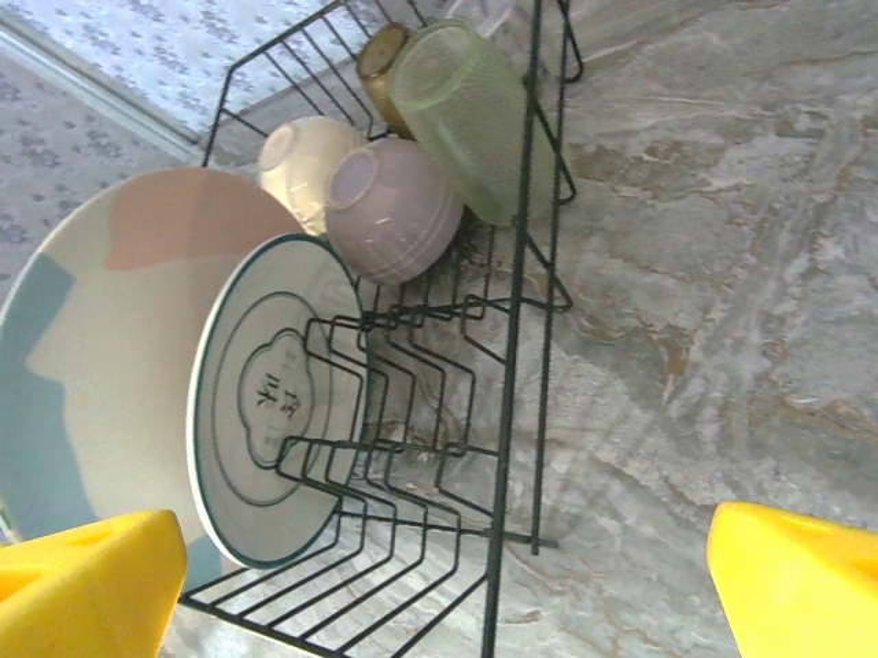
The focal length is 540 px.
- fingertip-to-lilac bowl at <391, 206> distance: 299 mm
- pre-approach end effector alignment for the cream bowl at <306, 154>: left: 113 mm, then up: 14 mm
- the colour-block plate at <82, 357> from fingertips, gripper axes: left: 168 mm, then down: 46 mm, then forward: 151 mm
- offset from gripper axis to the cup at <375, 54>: left: 48 mm, then up: 89 mm
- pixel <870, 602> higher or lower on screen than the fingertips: lower
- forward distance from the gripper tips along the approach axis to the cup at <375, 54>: 376 mm
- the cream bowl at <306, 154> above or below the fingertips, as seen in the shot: above
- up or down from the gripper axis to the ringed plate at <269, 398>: down
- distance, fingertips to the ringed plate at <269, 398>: 253 mm
